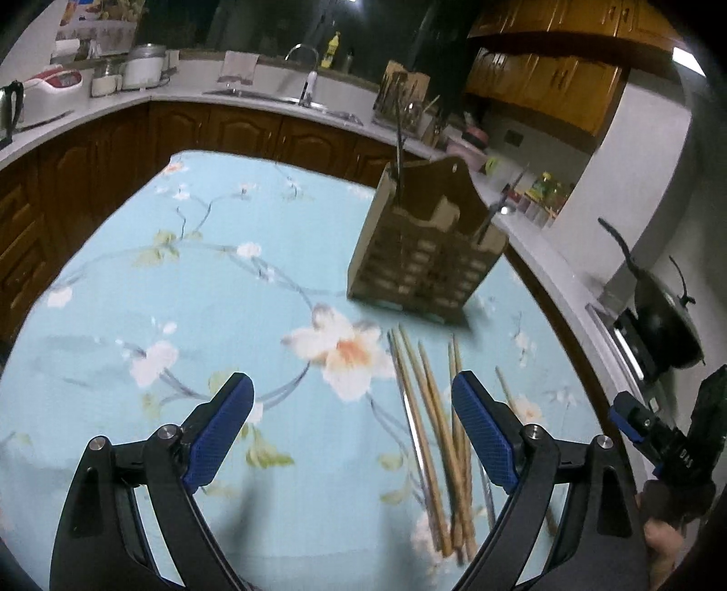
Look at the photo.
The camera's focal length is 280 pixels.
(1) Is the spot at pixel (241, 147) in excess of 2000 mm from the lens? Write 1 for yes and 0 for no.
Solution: 0
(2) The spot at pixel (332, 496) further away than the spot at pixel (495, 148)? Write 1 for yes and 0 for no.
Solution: 0
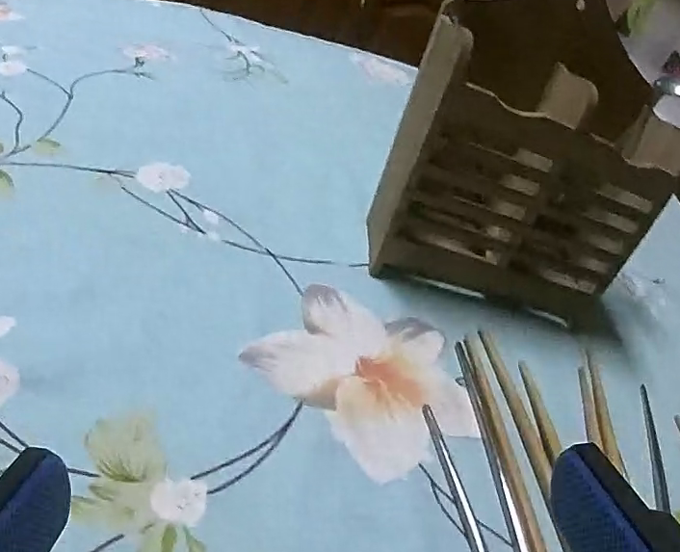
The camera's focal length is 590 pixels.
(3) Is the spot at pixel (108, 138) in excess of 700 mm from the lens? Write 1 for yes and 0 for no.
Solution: 0
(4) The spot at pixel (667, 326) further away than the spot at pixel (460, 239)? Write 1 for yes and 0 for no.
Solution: 1
